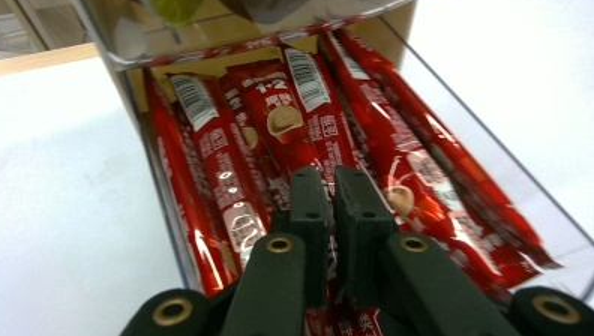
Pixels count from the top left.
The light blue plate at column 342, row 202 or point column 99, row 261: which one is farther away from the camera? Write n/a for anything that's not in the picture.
n/a
